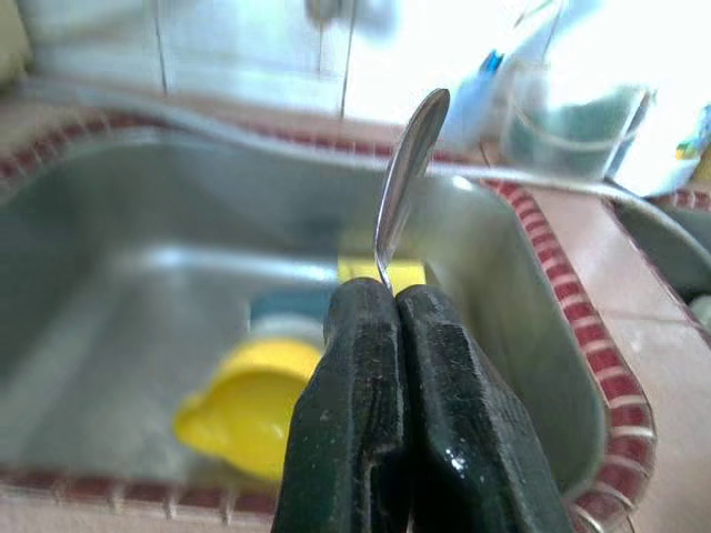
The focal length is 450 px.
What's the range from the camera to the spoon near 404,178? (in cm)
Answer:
about 11.4 cm
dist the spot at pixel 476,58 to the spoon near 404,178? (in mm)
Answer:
about 326 mm
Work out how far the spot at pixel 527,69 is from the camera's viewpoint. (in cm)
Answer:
about 37.0 cm
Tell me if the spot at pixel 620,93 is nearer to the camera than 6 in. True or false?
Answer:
false
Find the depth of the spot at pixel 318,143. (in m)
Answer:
about 0.417 m
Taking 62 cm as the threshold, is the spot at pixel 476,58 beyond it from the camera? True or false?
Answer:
false
